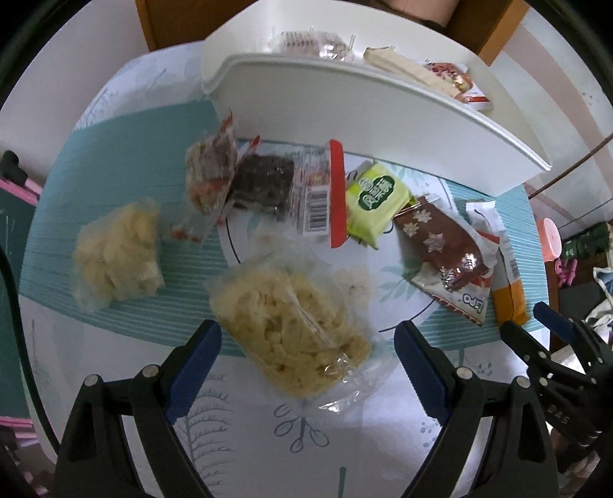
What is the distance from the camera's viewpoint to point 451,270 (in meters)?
0.132

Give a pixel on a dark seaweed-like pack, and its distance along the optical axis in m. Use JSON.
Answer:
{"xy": [260, 183], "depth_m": 0.150}

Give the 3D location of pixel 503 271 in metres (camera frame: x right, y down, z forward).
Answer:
(0.173, 0.010, 0.152)

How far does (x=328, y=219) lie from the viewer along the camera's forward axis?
0.501ft

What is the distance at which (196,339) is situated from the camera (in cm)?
8.6

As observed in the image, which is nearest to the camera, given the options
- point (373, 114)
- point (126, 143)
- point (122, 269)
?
point (122, 269)

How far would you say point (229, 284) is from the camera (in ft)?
0.388

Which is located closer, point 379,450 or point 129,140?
point 379,450

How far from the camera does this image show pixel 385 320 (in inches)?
5.89

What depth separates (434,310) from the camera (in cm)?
15.5

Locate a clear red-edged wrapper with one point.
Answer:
(320, 200)

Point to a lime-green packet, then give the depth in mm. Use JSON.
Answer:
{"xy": [377, 203], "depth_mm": 155}

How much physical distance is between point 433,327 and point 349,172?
13.5 cm

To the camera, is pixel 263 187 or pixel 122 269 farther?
pixel 263 187

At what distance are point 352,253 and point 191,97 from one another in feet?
0.773

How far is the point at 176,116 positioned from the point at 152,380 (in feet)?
0.773

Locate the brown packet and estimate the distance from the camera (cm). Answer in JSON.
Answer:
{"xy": [440, 241], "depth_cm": 14.2}

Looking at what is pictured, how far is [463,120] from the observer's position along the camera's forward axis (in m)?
0.114

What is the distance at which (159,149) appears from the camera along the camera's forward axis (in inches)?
6.64

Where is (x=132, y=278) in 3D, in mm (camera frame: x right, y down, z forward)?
(-105, 12, 115)

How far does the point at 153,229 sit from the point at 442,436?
0.167 metres
